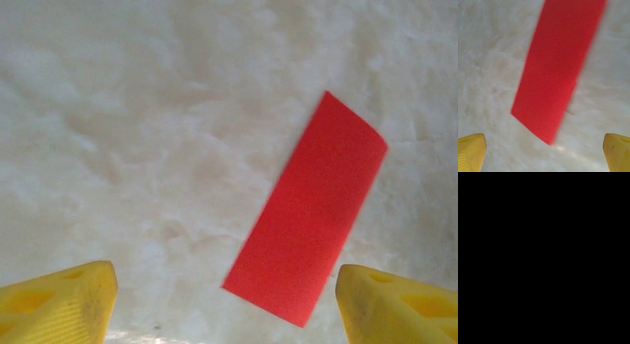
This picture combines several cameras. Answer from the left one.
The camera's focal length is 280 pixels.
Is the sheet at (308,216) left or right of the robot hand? Hmm, right.
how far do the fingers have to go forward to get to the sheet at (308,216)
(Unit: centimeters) Around 14.2 cm forward.
